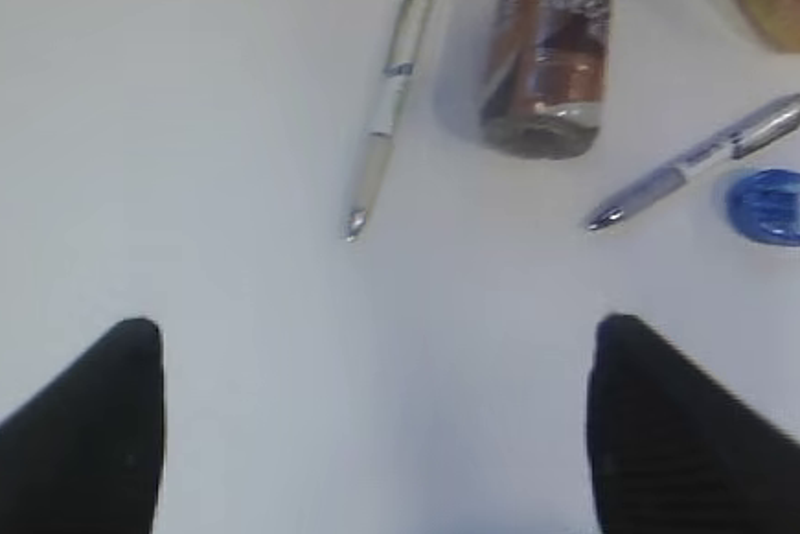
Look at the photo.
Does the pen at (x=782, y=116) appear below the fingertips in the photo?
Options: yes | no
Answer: no
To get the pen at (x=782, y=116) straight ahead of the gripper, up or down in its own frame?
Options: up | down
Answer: down
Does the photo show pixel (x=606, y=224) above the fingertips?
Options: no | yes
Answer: yes
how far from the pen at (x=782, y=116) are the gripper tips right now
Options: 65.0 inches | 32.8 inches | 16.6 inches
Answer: 16.6 inches
